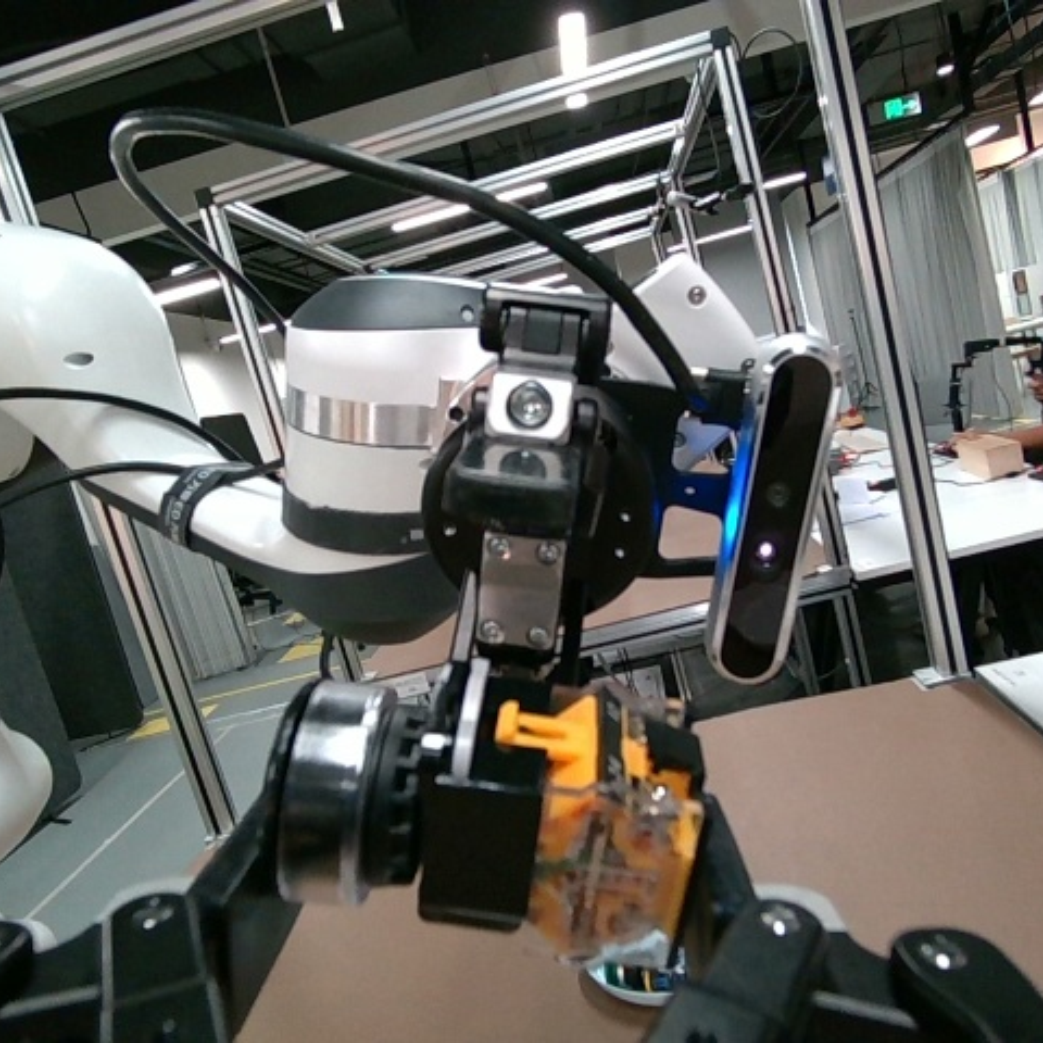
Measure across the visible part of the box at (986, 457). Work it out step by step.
Real size ≈ 17.8 cm
Endpoints: (959, 457), (1022, 457)
Size in pixels = 1022 − 959 = 63 px
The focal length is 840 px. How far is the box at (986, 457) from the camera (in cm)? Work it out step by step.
Distance = focal length × real size / size in pixels = 840 × 17.8 / 63 = 237.3 cm
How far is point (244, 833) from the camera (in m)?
0.136
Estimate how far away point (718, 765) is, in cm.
115.0
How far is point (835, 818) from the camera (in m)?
0.959
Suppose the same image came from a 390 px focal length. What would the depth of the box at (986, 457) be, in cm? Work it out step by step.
Distance = focal length × real size / size in pixels = 390 × 17.8 / 63 = 110.2 cm
